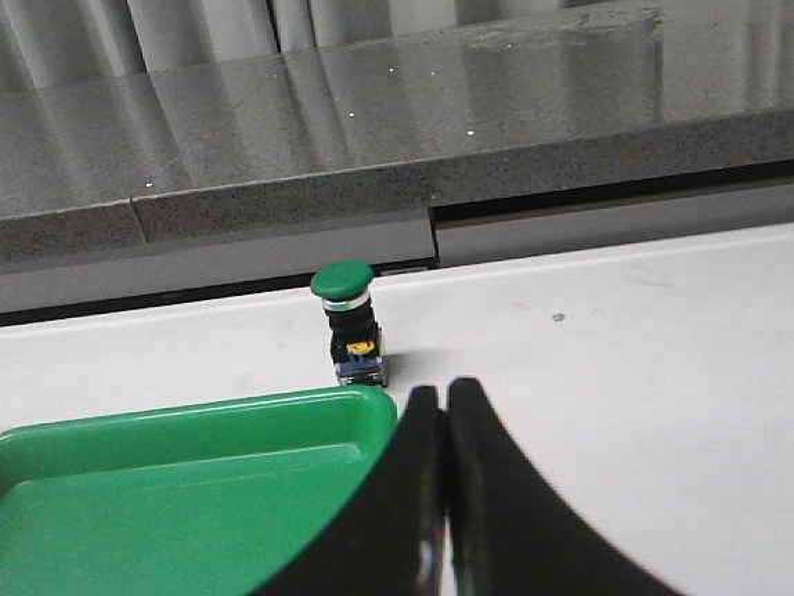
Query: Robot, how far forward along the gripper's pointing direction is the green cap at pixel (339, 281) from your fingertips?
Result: About 0.272 meters.
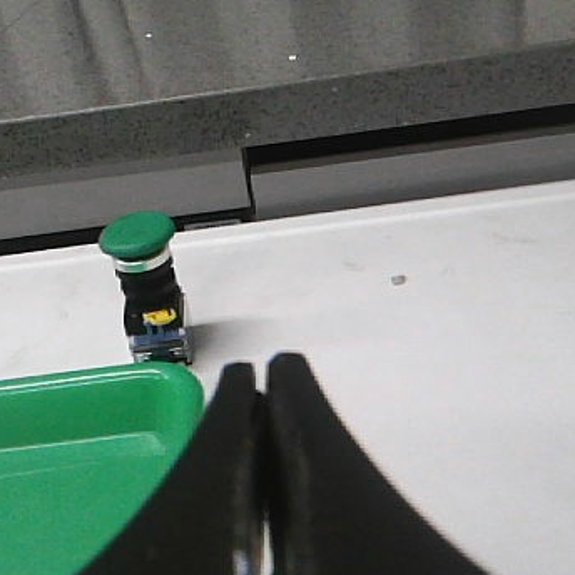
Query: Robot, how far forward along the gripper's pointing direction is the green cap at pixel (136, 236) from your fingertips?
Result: About 0.274 meters.
